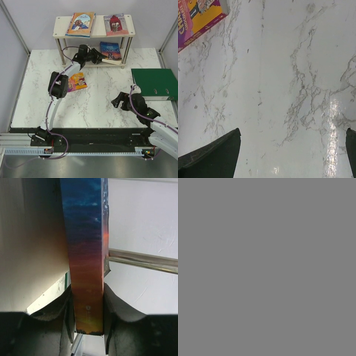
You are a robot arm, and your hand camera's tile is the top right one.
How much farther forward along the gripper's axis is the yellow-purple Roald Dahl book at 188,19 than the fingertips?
28.2 centimetres
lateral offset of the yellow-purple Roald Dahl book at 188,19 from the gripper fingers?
left: 20.1 centimetres
